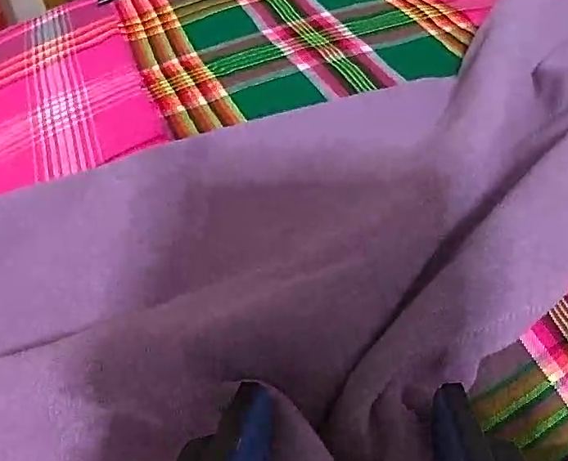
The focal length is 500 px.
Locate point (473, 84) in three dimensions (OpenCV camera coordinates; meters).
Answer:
(0.080, -0.065, 0.202)

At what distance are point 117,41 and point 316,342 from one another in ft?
0.73

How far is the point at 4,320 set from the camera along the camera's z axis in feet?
0.53

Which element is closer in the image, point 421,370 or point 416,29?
point 421,370

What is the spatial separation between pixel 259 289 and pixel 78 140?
0.425ft

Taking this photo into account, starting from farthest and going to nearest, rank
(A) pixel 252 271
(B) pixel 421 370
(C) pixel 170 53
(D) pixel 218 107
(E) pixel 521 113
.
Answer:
(C) pixel 170 53, (D) pixel 218 107, (E) pixel 521 113, (A) pixel 252 271, (B) pixel 421 370

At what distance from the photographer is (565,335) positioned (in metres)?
0.14

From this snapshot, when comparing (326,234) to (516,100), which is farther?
(516,100)

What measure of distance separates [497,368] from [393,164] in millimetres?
85

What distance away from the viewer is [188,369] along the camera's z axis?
13.8cm

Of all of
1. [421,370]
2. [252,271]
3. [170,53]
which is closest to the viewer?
[421,370]

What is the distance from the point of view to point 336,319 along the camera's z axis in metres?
0.14

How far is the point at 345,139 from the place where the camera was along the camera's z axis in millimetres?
197

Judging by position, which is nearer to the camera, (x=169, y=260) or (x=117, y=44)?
(x=169, y=260)

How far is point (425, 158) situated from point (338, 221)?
1.69 inches

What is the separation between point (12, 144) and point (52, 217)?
0.07 metres

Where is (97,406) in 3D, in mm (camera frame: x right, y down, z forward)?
(-56, 50, 135)

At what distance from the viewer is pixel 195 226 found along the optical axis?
0.18m

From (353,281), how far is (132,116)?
0.461ft

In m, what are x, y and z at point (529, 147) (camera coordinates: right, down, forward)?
(0.094, -0.034, 0.179)

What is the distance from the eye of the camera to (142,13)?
289 millimetres

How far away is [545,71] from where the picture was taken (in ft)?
0.67

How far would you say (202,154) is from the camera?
196mm
